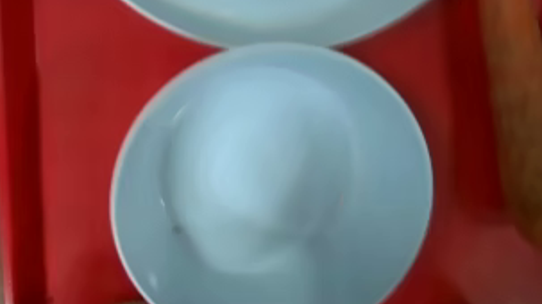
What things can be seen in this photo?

There are two pale round dishes, a pale rounded shape in one of them, a red surface beneath, and a blurry brownish shape at the right edge.

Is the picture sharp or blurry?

The picture is blurry, with soft edges and little fine detail.

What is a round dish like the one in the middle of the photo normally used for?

Holding or serving food

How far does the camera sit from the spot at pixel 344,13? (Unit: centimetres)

Roughly 23.6 cm.

